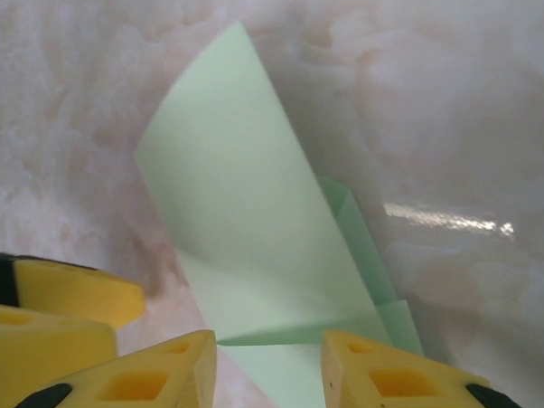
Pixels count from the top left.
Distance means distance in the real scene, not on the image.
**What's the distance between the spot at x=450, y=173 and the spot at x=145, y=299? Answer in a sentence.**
The segment joining the spot at x=450, y=173 and the spot at x=145, y=299 has a length of 161 mm.

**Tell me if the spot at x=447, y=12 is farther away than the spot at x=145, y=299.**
no

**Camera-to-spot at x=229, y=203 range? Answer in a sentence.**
The depth of the spot at x=229, y=203 is 152 mm.

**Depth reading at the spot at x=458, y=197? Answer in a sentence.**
Along the camera's viewing axis, the spot at x=458, y=197 is 101 mm out.

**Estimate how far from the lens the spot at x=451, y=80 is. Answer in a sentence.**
The spot at x=451, y=80 has a depth from the camera of 102 mm.

